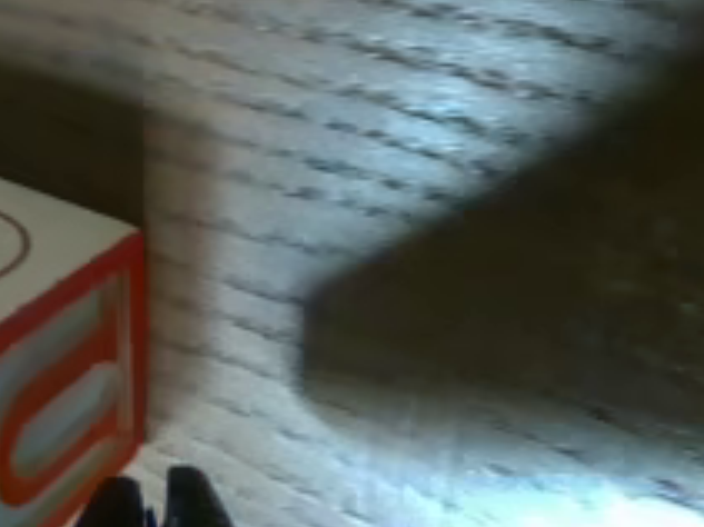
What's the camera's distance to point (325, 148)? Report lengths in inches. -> 3.7
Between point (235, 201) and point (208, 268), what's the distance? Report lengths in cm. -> 0.9
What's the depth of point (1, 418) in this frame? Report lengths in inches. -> 3.7
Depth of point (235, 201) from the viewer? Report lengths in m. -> 0.101
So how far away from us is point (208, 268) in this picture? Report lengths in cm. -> 10.6
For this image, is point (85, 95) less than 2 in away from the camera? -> no
